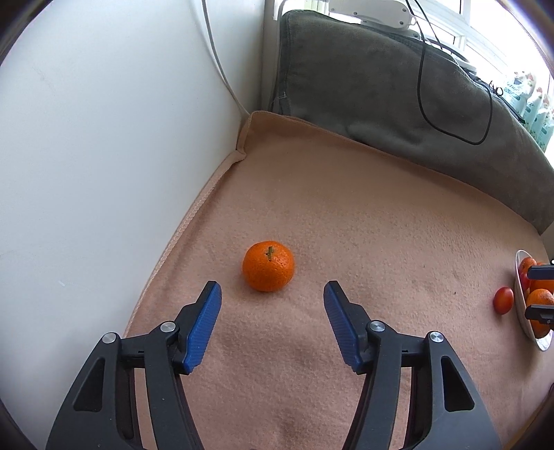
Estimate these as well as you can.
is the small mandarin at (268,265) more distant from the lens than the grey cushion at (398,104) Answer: Nope.
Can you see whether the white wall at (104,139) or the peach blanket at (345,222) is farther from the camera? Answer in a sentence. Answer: When the white wall at (104,139) and the peach blanket at (345,222) are compared by camera distance, the farther is the peach blanket.
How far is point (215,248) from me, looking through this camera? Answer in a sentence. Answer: Relative to the camera, point (215,248) sits at a depth of 171 millimeters.
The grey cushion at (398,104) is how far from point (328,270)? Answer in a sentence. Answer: A straight line from point (328,270) to the grey cushion at (398,104) would be 251 millimeters long.
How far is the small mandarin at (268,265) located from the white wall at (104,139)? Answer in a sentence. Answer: The straight-line distance between the small mandarin at (268,265) and the white wall at (104,139) is 122 millimeters.
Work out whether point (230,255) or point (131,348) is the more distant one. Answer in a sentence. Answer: Comparing how far point (230,255) and point (131,348) are from the camera, the farther is point (230,255).
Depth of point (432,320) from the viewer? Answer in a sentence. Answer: Point (432,320) lies at roughly 136 millimeters from the camera.
